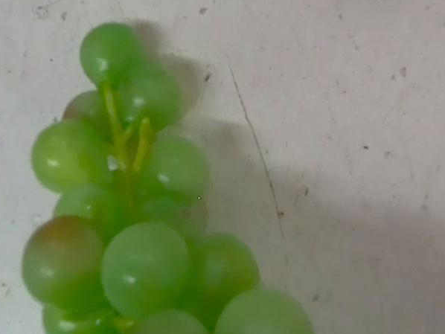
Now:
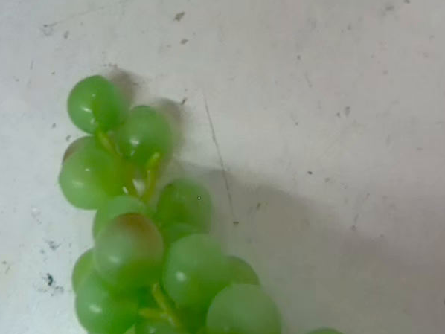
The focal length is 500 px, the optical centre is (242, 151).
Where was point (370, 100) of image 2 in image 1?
[430, 57]
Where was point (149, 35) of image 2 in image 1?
[161, 7]
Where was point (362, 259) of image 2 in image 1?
[439, 244]
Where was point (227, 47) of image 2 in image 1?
[254, 12]
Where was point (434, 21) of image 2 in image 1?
out of view
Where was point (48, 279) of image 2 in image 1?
hidden
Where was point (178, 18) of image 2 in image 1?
out of view
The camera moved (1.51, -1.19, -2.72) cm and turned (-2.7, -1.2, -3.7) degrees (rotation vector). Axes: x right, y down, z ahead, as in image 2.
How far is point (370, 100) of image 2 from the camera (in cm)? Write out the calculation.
In image 1: (430, 57)
Lens distortion: small, but non-square pixels can throw off triangulation
Depth by eye ≈ 16.5 cm
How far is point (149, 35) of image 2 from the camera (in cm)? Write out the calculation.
In image 1: (161, 7)
Lens distortion: small, but non-square pixels can throw off triangulation
Depth by eye ≈ 18.7 cm
